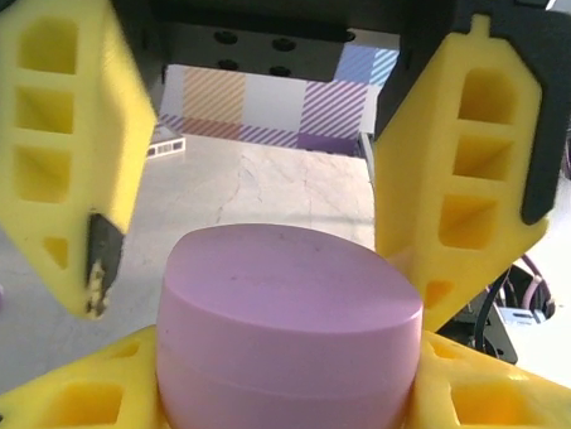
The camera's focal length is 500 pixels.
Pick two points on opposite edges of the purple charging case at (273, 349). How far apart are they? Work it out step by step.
Actual size ≈ 3.6 cm
Endpoints: (156, 349), (420, 349)
Size in the image = 420 − 156 = 264 px
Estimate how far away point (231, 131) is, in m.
0.748
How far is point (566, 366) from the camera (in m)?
0.401
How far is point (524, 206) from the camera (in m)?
0.092
